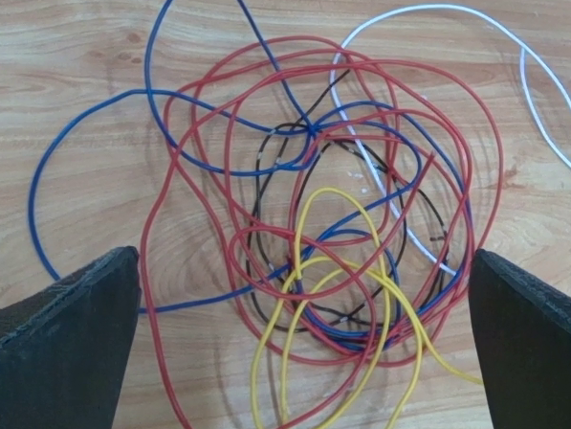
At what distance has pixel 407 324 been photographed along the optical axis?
26.6cm

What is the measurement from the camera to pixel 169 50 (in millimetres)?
276

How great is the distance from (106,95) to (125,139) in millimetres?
21

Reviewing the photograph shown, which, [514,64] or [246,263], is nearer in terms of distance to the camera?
[246,263]

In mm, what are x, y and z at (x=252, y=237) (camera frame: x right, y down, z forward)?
(-14, 9, 260)

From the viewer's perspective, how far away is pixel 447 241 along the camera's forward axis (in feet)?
0.950

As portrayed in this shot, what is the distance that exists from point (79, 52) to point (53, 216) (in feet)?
0.241

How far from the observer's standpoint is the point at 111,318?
12.8cm

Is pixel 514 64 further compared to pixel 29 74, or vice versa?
pixel 514 64

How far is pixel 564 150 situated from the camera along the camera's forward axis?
0.338 m

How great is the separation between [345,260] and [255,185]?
5.0 cm

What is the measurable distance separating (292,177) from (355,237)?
1.52 inches

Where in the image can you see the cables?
(318, 258)

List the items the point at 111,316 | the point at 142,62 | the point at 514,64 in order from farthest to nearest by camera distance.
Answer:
the point at 514,64 > the point at 142,62 > the point at 111,316

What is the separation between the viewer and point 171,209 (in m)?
0.253

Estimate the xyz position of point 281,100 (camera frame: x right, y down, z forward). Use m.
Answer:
(-0.002, -0.053, 0.287)

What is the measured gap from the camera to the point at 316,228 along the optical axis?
271 millimetres

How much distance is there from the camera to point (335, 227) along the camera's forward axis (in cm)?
27.4
